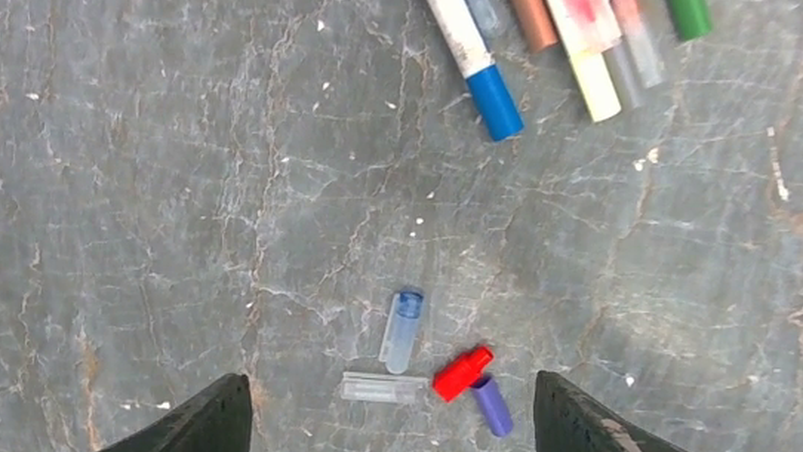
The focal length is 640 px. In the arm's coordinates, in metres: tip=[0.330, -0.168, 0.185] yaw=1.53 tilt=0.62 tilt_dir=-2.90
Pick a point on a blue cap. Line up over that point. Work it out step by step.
Blue cap: pixel (495, 102)
Where the gripper would land: (460, 242)
Error right in the image ~ 0.015 m
Error up in the image ~ 0.065 m
Image right, in the arm's axes = (cos(yaw), sin(yaw)) = (cos(1.53), sin(1.53)) = (0.041, 0.999)
Image up, in the arm's axes = (-sin(yaw), cos(yaw)) = (-0.999, 0.041)
Move = error right * image right + error up * image up = 0.015 * (0.041, 0.999) + 0.065 * (-0.999, 0.041) = (-0.064, 0.018) m
Target = tip + move = (0.330, -0.168) + (-0.064, 0.018) = (0.266, -0.150) m
Distance to move = sqrt((-0.064)**2 + 0.018**2) = 0.066 m
Lined up to begin with (within 0.02 m)? 0.066 >= 0.02, so no
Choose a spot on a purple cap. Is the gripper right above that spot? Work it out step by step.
Purple cap: pixel (486, 390)
Where the gripper would land: (460, 242)
Error right in the image ~ 0.016 m
Error up in the image ~ -0.074 m
Image right, in the arm's axes = (cos(yaw), sin(yaw)) = (cos(1.53), sin(1.53)) = (0.041, 0.999)
Image up, in the arm's axes = (-sin(yaw), cos(yaw)) = (-0.999, 0.041)
Move = error right * image right + error up * image up = 0.016 * (0.041, 0.999) + (-0.074) * (-0.999, 0.041) = (0.075, 0.013) m
Target = tip + move = (0.330, -0.168) + (0.075, 0.013) = (0.405, -0.155) m
Distance to move = sqrt(0.075**2 + 0.013**2) = 0.076 m
Lined up (within 0.02 m)? 0.076 >= 0.02, so no
